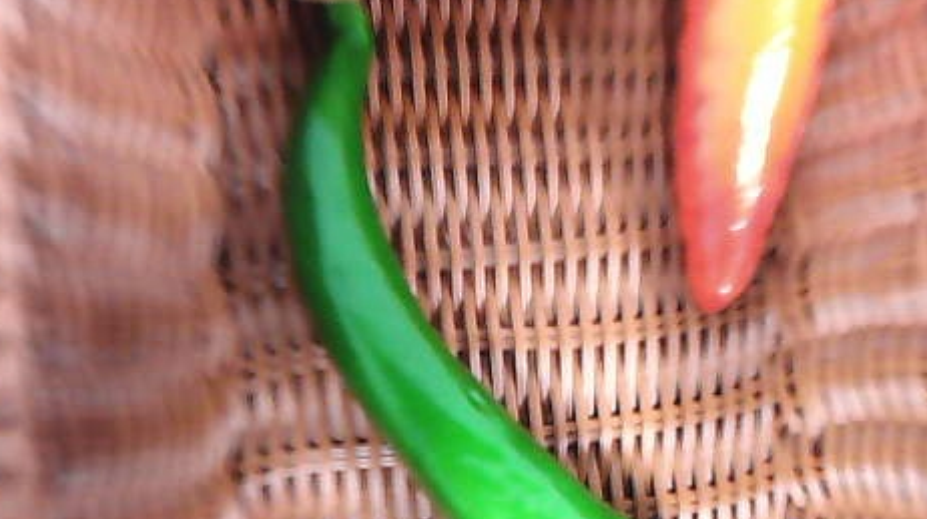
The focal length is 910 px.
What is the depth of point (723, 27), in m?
0.207
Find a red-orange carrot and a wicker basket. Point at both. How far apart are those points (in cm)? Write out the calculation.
Red-orange carrot: at (749, 75), depth ≈ 20.7 cm
Wicker basket: at (869, 393), depth ≈ 21.7 cm
Gap in the image plane ≈ 7.9 cm
Depth gap = 21.7 - 20.7 = 1.0 cm
Distance = √(gap in the image plane² + depth gap²) = √(7.9² + 1.0²) = 8.0 cm
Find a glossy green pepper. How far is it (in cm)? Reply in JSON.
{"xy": [446, 433], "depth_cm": 18.1}
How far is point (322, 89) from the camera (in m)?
0.204
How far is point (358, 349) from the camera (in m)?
0.184
